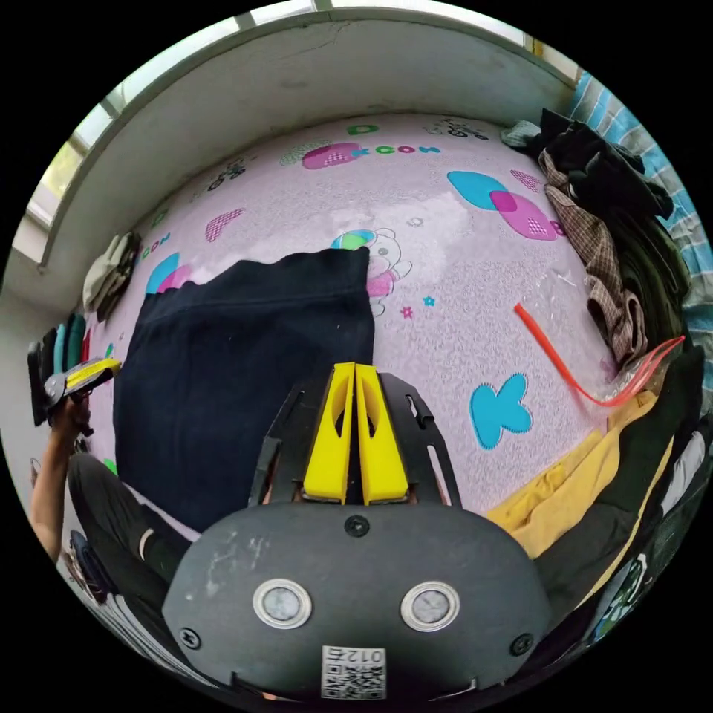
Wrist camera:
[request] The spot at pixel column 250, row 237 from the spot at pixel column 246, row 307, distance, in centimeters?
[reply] 17.3cm
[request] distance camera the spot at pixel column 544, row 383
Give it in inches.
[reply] 8.9in
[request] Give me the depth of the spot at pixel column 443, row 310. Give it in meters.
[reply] 0.260m
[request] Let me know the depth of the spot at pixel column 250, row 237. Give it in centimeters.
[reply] 32.9cm
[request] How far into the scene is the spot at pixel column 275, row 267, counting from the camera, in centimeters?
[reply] 29.5cm
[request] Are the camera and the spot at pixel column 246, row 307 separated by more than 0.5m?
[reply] no
